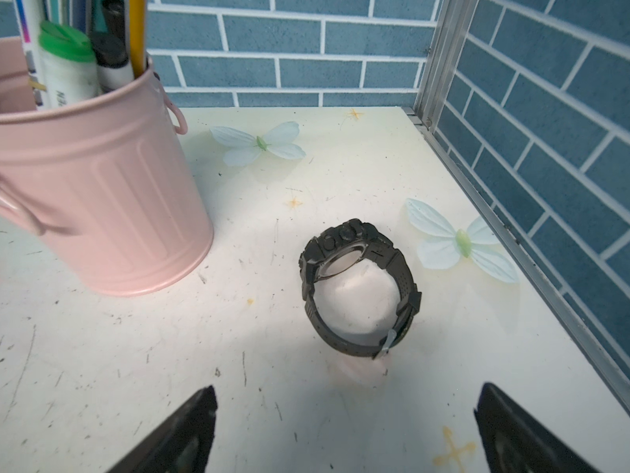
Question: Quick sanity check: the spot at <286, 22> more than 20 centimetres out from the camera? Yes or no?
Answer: Yes

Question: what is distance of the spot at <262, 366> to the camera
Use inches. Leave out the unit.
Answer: 6.5

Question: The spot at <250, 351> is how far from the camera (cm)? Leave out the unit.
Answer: 17.2

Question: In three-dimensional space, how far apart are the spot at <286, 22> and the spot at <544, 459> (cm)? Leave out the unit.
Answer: 43.7

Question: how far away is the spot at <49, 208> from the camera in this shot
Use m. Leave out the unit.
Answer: 0.141

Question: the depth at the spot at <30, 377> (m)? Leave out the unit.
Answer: 0.163

